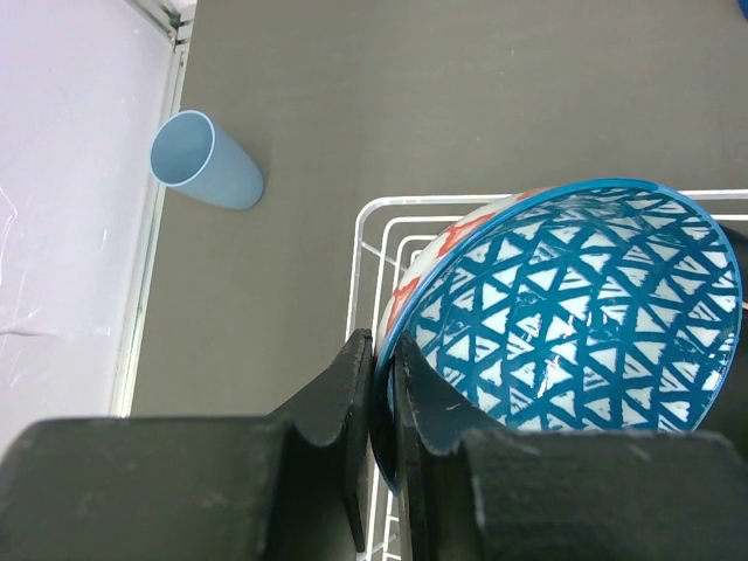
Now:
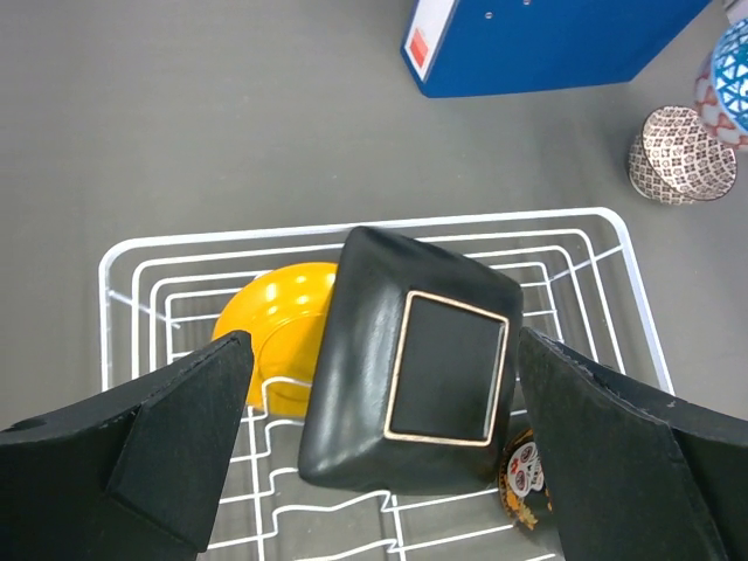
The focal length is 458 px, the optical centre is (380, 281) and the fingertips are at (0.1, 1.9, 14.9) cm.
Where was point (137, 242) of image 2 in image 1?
[384, 200]
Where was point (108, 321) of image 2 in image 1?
[357, 268]
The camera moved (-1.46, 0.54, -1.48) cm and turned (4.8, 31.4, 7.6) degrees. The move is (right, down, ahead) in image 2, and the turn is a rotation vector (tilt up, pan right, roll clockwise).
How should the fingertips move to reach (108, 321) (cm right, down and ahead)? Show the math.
Same point in image 1: (357, 268)
Lens distortion: small, but the point shifts too little to triangulate reliably
Depth by eye ≈ 30.0 cm
Right of the camera ≈ -18.0 cm
Down from the camera ≈ 2.7 cm
From the fingertips = (right, down, depth) - fingertips = (-18.0, 2.7, 30.0) - (0.1, 1.9, 14.9) = (-18.1, 0.8, 15.1) cm
If I closed now, would that point be between the fingertips? no
